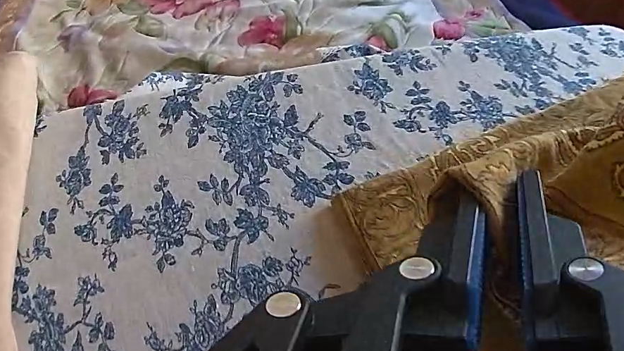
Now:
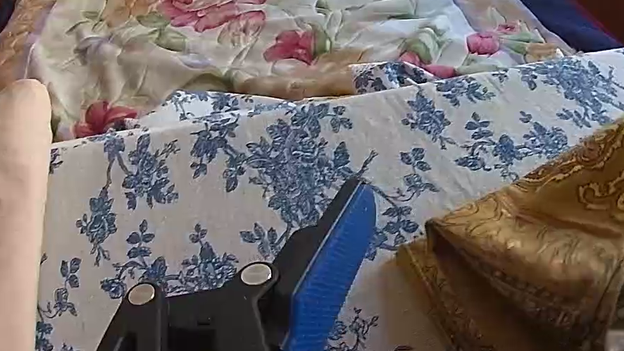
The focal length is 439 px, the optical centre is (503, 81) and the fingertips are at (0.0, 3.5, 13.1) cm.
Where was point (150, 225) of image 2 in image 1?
[120, 178]
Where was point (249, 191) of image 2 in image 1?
[208, 147]
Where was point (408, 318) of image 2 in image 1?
[338, 260]
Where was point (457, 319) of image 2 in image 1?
[379, 262]
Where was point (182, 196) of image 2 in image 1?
[149, 153]
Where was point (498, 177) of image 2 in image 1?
[433, 138]
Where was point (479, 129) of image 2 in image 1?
[418, 96]
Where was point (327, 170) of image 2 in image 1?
[277, 129]
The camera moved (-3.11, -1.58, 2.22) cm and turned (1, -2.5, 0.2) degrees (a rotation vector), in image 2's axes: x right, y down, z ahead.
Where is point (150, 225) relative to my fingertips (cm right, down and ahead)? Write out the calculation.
In image 1: (120, 178)
Lens distortion: too large to triangulate
Depth ≈ 16.7 cm
Right of the camera ≈ -18.8 cm
Down from the camera ≈ 7.7 cm
From the fingertips = (right, down, depth) − fingertips = (-18.8, 7.7, 16.7) − (0.0, 3.5, 13.1) = (-18.8, 4.2, 3.6) cm
If I closed now, would that point be between the fingertips? no
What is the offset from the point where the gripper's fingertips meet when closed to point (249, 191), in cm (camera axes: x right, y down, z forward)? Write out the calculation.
In image 1: (208, 147)
Lens distortion: too large to triangulate
Depth ≈ 20.6 cm
Right of the camera ≈ -13.9 cm
Down from the camera ≈ 6.0 cm
From the fingertips = (right, down, depth) − fingertips = (-13.9, 6.0, 20.6) − (0.0, 3.5, 13.1) = (-13.9, 2.5, 7.5) cm
If I closed now, would that point be between the fingertips? no
